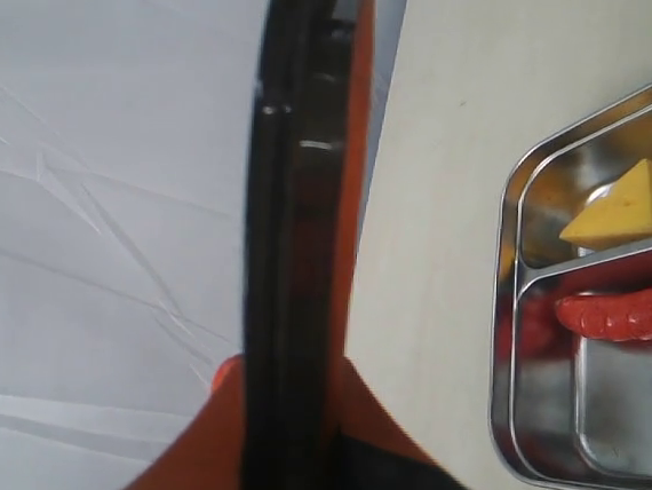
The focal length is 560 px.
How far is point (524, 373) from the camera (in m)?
0.37
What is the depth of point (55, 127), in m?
0.67
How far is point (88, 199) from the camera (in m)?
0.67
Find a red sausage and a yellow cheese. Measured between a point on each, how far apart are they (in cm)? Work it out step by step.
Red sausage: pixel (618, 317), depth ≈ 33.4 cm
Yellow cheese: pixel (618, 218), depth ≈ 34.8 cm
Gap in the image plane ≈ 6.0 cm
Depth gap = 34.8 − 33.4 = 1.4 cm
Distance = √(gap in the image plane² + depth gap²) = √(6.0² + 1.4²) = 6.2 cm
